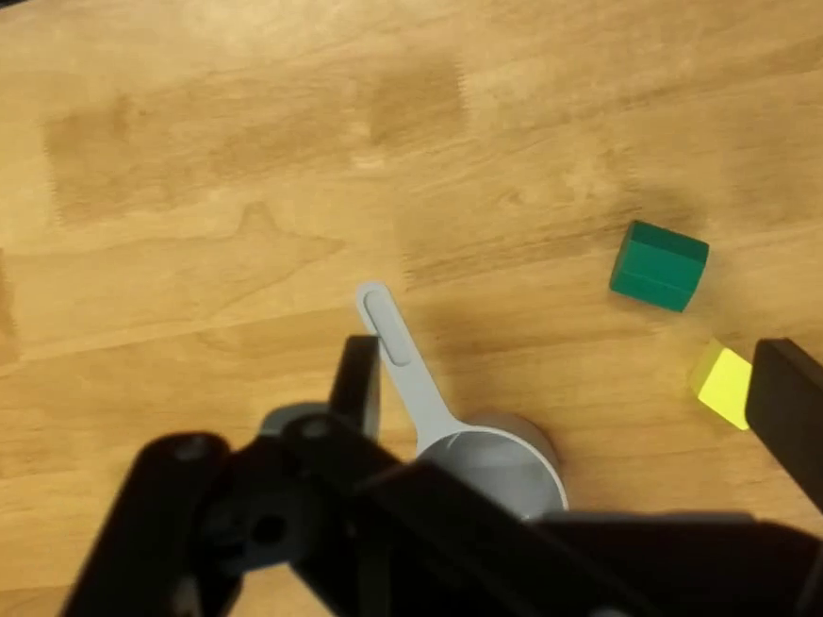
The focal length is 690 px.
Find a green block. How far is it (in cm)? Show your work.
Location: (663, 257)
Opposite edges: (618, 253), (699, 280)
Size in the image = sqrt((699 - 618)^2 + (280 - 253)^2) = 85 px
Real size ≈ 4.0 cm
Distance = focal length * real size / size in the image = 690 * 4.0 / 85 = 32.5 cm
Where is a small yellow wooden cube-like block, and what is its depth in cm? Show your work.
Location: (721, 370)
Opposite edges: (713, 408), (745, 360)
Size in the image = sqrt((745 - 713)^2 + (408 - 360)^2) = 58 px
Real size ≈ 2.8 cm
Distance = focal length * real size / size in the image = 690 * 2.8 / 58 = 33.3 cm
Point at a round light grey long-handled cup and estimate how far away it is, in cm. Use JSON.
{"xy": [495, 453], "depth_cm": 39.3}
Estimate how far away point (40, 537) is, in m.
0.465
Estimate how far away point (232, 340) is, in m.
0.424
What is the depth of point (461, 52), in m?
0.382
